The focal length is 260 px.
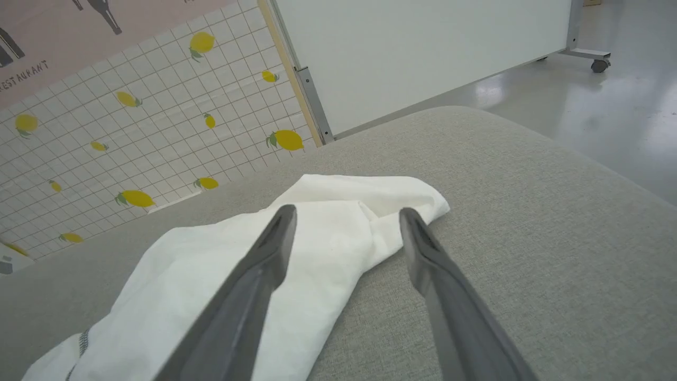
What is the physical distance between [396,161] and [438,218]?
0.11m

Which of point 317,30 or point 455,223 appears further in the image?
point 317,30

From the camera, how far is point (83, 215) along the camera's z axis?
0.92 meters

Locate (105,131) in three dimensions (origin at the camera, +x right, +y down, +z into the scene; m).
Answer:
(-0.726, -0.180, 0.785)

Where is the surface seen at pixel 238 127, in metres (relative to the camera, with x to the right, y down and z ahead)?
(-0.332, -0.205, 0.858)

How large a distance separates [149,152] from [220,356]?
1.00 m

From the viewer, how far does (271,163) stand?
0.94 meters

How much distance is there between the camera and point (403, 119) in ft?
1.46

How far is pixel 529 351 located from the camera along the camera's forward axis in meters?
0.15

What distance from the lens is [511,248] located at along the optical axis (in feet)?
0.68

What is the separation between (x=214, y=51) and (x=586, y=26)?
1909mm

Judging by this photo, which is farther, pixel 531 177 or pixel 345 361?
pixel 531 177

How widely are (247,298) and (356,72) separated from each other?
105.6 cm

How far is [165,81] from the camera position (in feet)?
2.45

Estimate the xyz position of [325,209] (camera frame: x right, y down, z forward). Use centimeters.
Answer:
(-1.2, 1.8, 22.8)

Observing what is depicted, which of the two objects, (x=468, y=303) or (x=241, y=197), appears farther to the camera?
(x=241, y=197)

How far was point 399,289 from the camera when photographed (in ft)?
0.67

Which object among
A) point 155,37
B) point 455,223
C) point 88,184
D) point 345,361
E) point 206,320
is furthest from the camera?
point 88,184

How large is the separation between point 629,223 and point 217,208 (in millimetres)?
437

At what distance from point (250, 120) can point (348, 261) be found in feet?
2.54

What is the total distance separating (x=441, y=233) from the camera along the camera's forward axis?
0.23 m

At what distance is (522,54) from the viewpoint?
108.8 centimetres

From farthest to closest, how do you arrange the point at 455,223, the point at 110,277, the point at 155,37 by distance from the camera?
the point at 155,37 > the point at 110,277 > the point at 455,223
